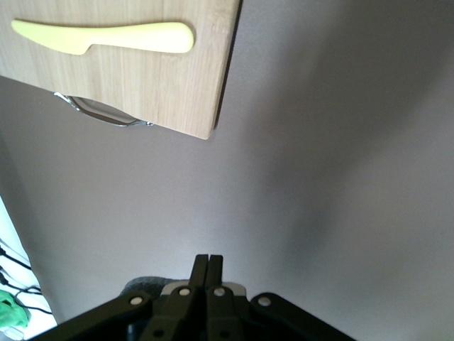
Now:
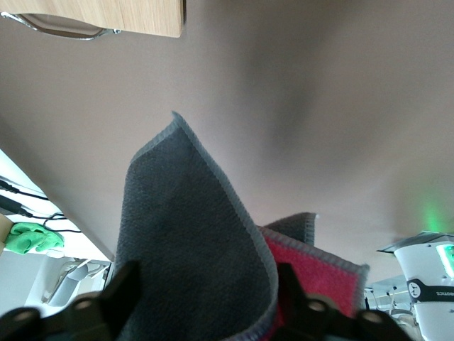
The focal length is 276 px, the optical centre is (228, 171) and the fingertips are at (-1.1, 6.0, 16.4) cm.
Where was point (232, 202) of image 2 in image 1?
out of view
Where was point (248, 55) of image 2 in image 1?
[271, 167]
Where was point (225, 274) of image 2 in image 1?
out of view
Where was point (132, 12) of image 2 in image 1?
[168, 111]
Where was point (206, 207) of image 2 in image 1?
out of view
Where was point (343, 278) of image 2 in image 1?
out of view
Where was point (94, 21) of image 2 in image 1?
[131, 112]
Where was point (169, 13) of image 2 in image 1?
[202, 118]
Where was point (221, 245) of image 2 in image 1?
out of view
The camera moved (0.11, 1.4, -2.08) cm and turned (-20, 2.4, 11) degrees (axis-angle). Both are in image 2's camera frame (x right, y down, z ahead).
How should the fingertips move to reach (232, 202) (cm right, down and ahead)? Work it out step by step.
In image 1: out of view, so can't triangulate
Depth by eye ≈ 16.1 cm
Right of the camera = (x − centre x) × depth / focal length = (232 − 228) × 16.1 / 276 = 0.2 cm
Down from the camera = (y − centre y) × depth / focal length = (202 − 171) × 16.1 / 276 = 1.8 cm
Offset = (right, down, depth) − fingertips = (0.2, 1.8, 16.1) − (-1.1, 6.0, 16.4) = (1.3, -4.2, -0.3) cm
Is that point where the fingertips would close? no
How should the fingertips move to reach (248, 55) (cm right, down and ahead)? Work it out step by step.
In image 1: (271, 167)
Lens distortion: small
Without the rotation = (271, 167) rotated by (20, -2.4, -11) degrees = (251, 59)
Shift in y = 59 − 55 = 4 px, too small to triangulate
Depth by eye ≈ 29.0 cm
Right of the camera = (x − centre x) × depth / focal length = (248 − 228) × 29.0 / 276 = 2.1 cm
Down from the camera = (y − centre y) × depth / focal length = (55 − 171) × 29.0 / 276 = -12.2 cm
Offset = (right, down, depth) − fingertips = (2.1, -12.2, 29.0) − (-1.1, 6.0, 16.4) = (3.2, -18.2, 12.6) cm
Is that point where the fingertips would close? no
